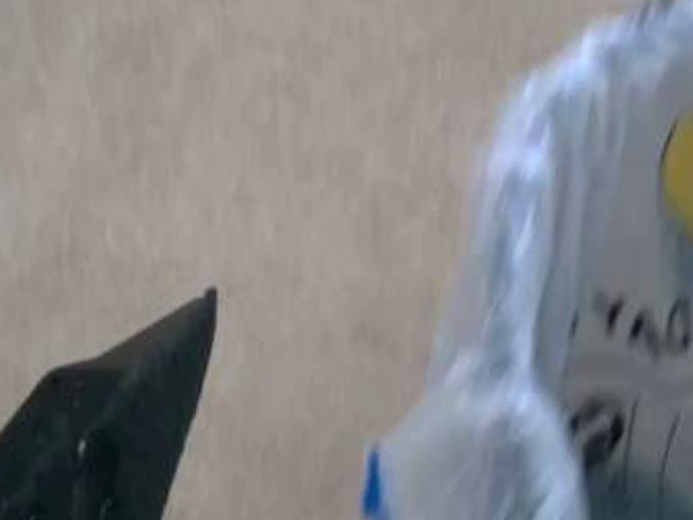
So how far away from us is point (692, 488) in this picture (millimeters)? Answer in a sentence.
Relative to the camera, point (692, 488) sits at a depth of 357 millimeters.
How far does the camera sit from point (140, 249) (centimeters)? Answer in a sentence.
The depth of point (140, 249) is 50.8 centimeters.
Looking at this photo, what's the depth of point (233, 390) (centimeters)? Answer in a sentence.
Point (233, 390) appears at a camera distance of 44.5 centimeters.
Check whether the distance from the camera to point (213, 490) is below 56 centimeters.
Yes
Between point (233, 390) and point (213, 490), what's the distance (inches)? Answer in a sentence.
Measured in 3D, the distance from point (233, 390) to point (213, 490) is 2.1 inches.
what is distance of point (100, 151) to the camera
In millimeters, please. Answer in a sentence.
Along the camera's viewing axis, point (100, 151) is 557 millimeters out.
